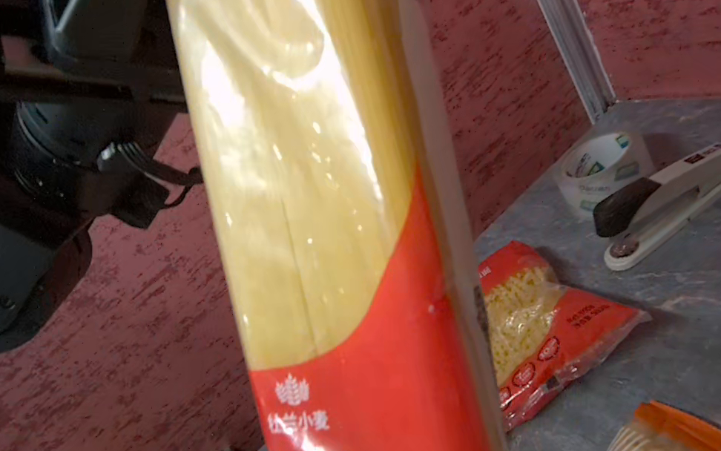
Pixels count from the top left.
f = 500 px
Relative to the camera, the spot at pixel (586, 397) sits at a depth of 0.378 m.
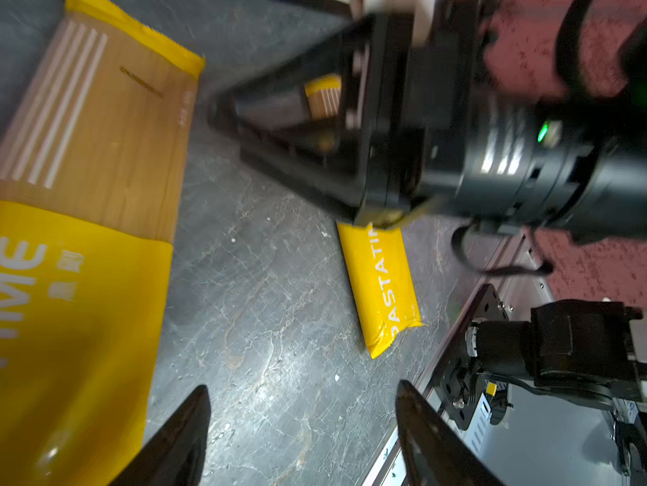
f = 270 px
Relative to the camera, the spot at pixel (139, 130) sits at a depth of 0.165 m.
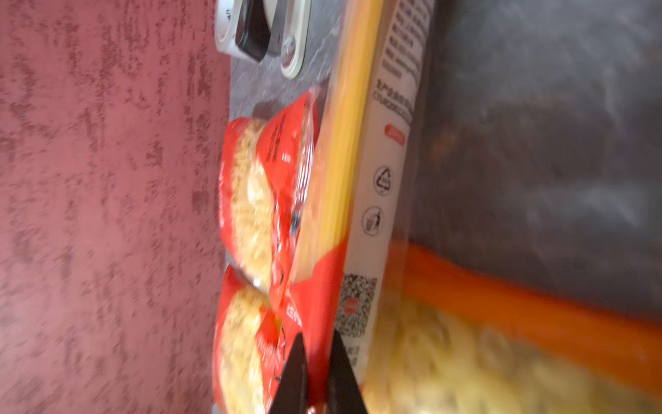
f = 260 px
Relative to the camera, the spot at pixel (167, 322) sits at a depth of 0.463 m.
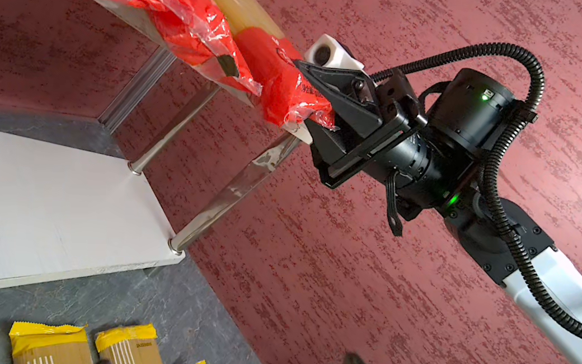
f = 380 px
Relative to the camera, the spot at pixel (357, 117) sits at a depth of 0.317 m.
